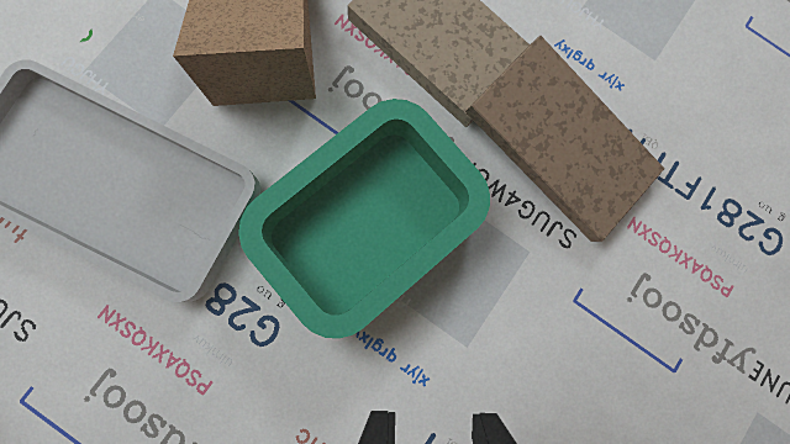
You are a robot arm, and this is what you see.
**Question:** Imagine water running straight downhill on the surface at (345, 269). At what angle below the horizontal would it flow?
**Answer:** Roughly 0 deg.

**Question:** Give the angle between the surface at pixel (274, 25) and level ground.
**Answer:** Roughly 30 deg.

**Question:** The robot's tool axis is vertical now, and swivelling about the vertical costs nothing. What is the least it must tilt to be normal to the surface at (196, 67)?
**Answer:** Roughly 90 deg.

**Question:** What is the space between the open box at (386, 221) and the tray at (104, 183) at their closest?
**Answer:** Roughly 0.005 m.

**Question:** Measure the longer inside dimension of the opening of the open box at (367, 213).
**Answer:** Roughly 0.068 m.

